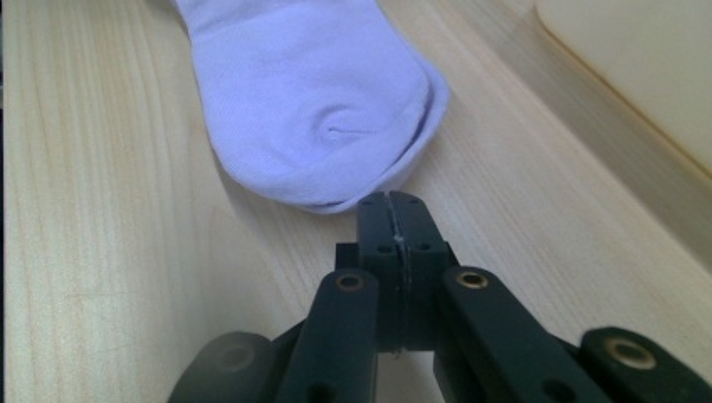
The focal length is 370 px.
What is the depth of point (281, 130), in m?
0.121
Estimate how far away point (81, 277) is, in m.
0.118
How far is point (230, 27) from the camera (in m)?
0.157
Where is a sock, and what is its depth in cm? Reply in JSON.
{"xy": [324, 96], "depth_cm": 13.0}
